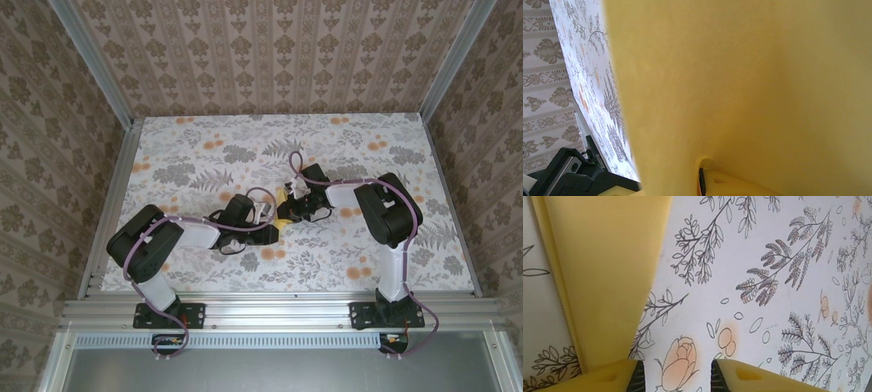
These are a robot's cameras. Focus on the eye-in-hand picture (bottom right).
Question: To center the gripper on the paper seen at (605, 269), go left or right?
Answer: I'd say left.

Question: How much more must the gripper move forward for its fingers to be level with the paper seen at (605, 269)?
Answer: 0.4 in more.

